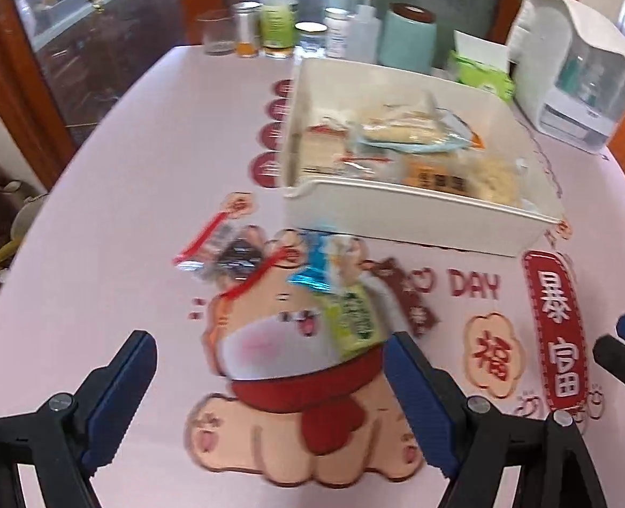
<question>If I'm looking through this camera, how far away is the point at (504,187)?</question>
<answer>Around 30.1 centimeters.</answer>
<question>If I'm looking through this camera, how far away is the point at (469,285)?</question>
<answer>Around 32.6 centimeters.</answer>
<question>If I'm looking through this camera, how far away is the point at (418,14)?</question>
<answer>Around 46.2 centimeters.</answer>
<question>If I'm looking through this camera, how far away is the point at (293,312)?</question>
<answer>Around 29.5 centimeters.</answer>
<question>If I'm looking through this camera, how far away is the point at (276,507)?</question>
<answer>Around 20.4 centimeters.</answer>
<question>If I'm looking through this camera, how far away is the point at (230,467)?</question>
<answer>Around 21.8 centimeters.</answer>
